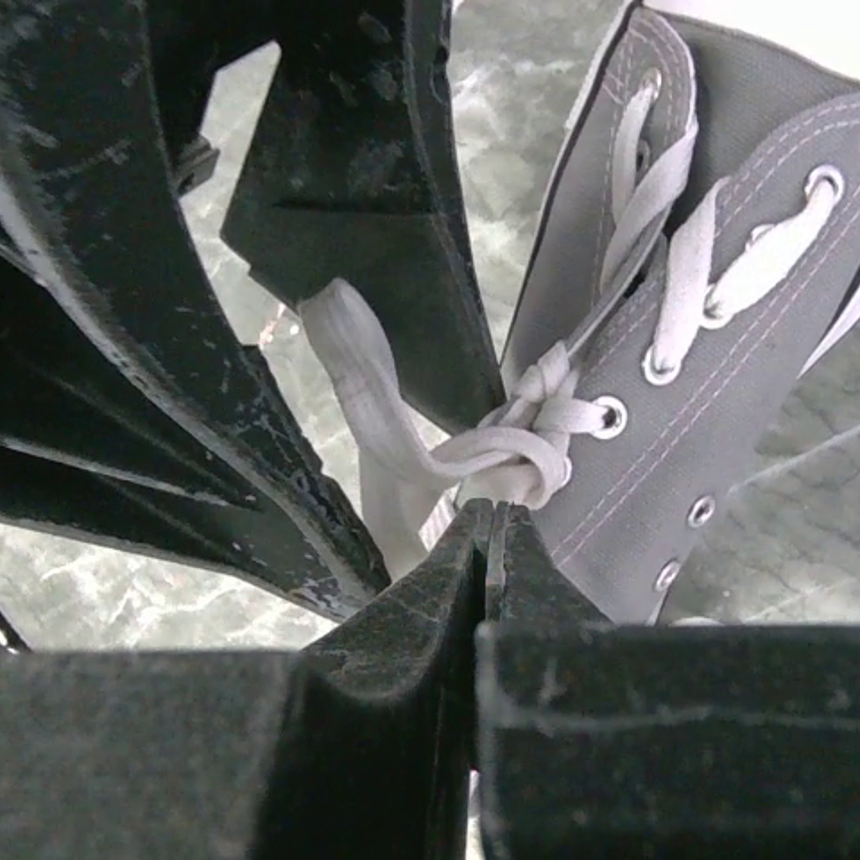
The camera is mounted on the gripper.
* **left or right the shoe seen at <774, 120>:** right
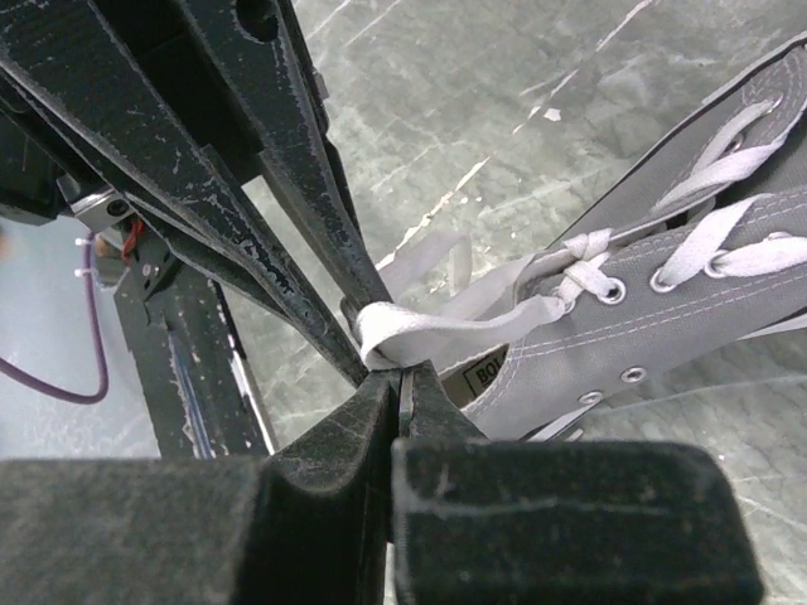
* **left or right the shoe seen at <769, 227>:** right
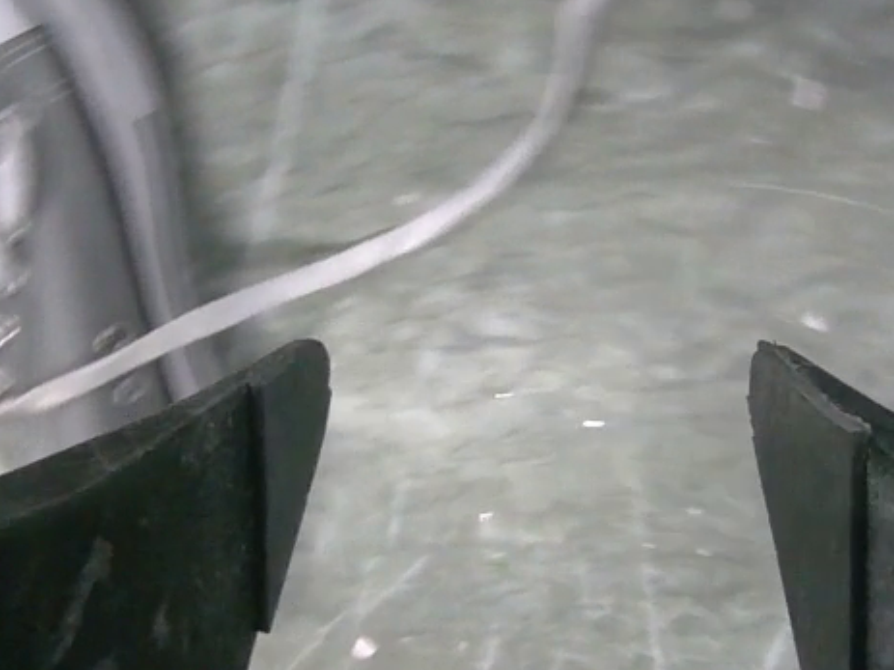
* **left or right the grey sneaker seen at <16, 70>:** left
